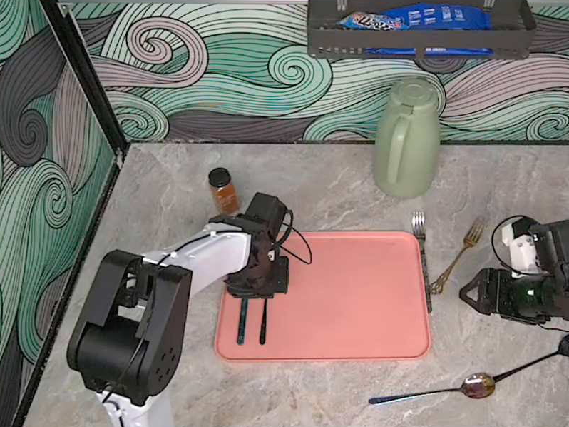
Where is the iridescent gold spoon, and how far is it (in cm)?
(478, 385), 84.9 cm
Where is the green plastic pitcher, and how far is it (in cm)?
(406, 160), 102.8 cm
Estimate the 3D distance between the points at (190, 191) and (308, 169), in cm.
26.8
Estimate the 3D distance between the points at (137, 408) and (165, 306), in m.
0.108
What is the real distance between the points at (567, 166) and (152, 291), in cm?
98.0
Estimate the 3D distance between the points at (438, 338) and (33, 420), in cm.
68.5
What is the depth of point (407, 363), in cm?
89.7
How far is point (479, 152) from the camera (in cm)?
123.7
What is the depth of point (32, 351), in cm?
93.7
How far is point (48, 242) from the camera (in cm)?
98.7
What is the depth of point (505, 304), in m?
0.739
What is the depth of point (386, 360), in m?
0.898
